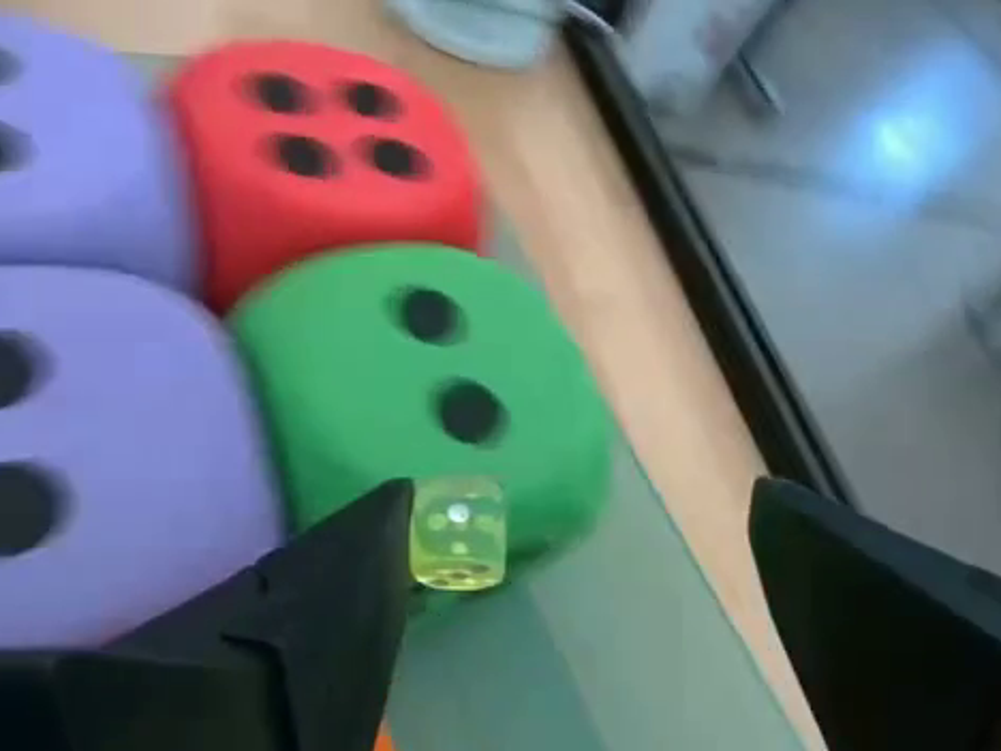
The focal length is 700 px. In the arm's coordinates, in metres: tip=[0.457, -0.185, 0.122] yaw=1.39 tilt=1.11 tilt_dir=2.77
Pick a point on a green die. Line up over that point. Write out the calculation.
Green die: at (426, 407)
Spot straight below the gripper: (396, 715)
Error right in the picture ≈ -0.021 m (as if seen from straight overhead; perspective puts the point's pixel right of the landing spot)
Error up in the picture ≈ 0.034 m
Picture right, in the arm's axes = (cos(yaw), sin(yaw)) = (cos(1.39), sin(1.39)) = (0.180, 0.984)
Picture up, in the arm's axes = (-sin(yaw), cos(yaw)) = (-0.984, 0.180)
Move = error right * picture right + error up * picture up = -0.021 * (0.180, 0.984) + 0.034 * (-0.984, 0.180) = (-0.037, -0.015) m
Goal = tip + move = (0.457, -0.185) + (-0.037, -0.015) = (0.420, -0.200) m
Length of the move = sqrt((-0.037)^2 + (-0.015)^2) = 0.040 m
Lined up to begin with (within 0.02 m)? 0.040 >= 0.02, so no
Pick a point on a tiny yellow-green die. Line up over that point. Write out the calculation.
Tiny yellow-green die: at (458, 531)
Spot straight below the gripper: (396, 715)
Error right in the picture ≈ -0.018 m (as if seen from straight overhead; perspective puts the point's pixel right of the landing spot)
Error up in the picture ≈ -0.005 m (as if seen from straight overhead; perspective puts the point's pixel above the landing spot)
Picture right, in the arm's axes = (cos(yaw), sin(yaw)) = (cos(1.39), sin(1.39)) = (0.180, 0.984)
Picture up, in the arm's axes = (-sin(yaw), cos(yaw)) = (-0.984, 0.180)
Move = error right * picture right + error up * picture up = -0.018 * (0.180, 0.984) + (-0.005) * (-0.984, 0.180) = (0.002, -0.019) m
Goal = tip + move = (0.457, -0.185) + (0.002, -0.019) = (0.459, -0.204) m
Length of the move = sqrt(0.002^2 + (-0.019)^2) = 0.019 m
Lined up to begin with (within 0.02 m)? 0.019 < 0.02, so yes
